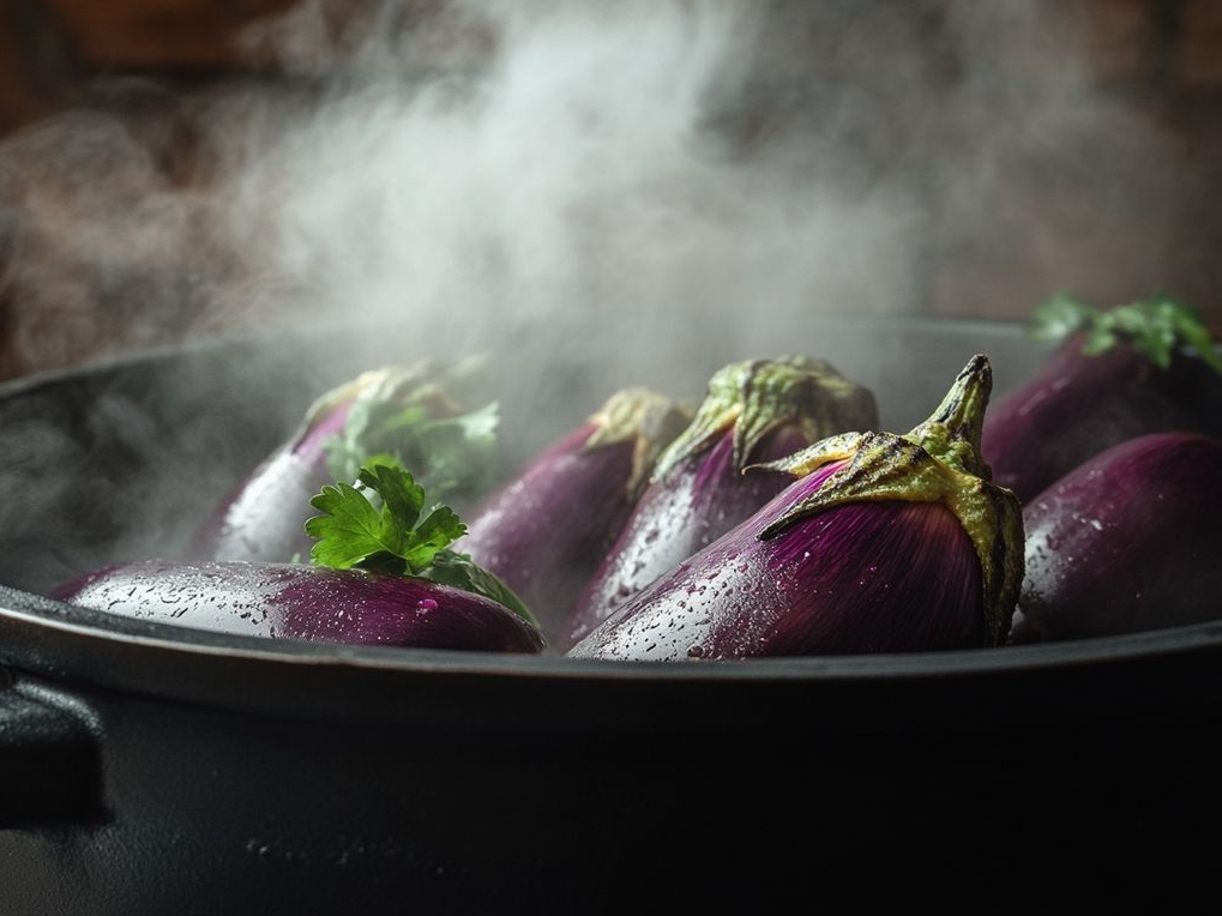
Operator: Camera-wise, the green eggplant calyx @ <926, 482> or the surface at <569, 470>, which is closer?
Robot: the green eggplant calyx @ <926, 482>
Operator: Camera-to-surface at <933, 594> range, in mm?
Robot: 574 millimetres
Operator: What depth would a depth sensor at the camera report for the purple eggplant @ <307, 604>, in mm?
Robot: 595 millimetres
Operator: Please determine how far apart the purple eggplant @ <307, 604> and the green eggplant calyx @ <926, 482> are. (in mm)
Robot: 158 millimetres
Operator: How far is the parsley leaf @ <397, 534> from me, looking through this camera, in mm?
Robot: 627 millimetres
Operator: Between the surface at <569, 470> and the parsley leaf @ <397, 534>, how far is it, in mm?
Robot: 146 millimetres
Operator: What's the range from the camera to the surface at <879, 755>, in mm?
Robot: 520 millimetres
